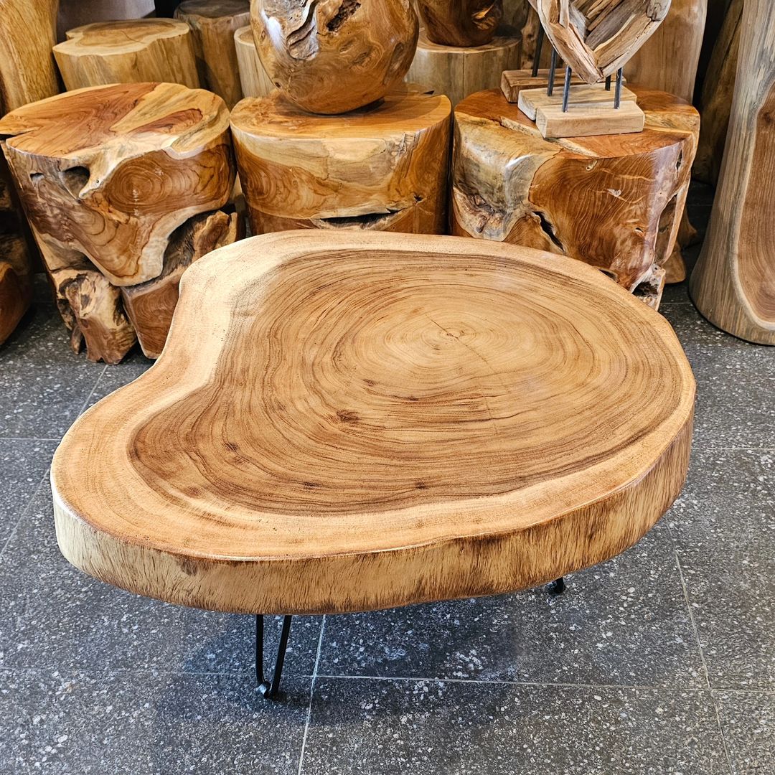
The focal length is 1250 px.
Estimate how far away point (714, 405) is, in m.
2.087
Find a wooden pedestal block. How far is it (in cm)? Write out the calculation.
Location: (577, 186)
Endpoints: (453, 165), (684, 204)
Size in pixels = sqrt((684 - 453)^2 + (204 - 165)^2) = 234 px
Real size: about 37.0 cm
Depth = focal length * real size / size in pixels = 1250 * 37.0 / 234 = 197.6 cm
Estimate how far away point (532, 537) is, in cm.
126.4
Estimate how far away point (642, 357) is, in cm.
145.9
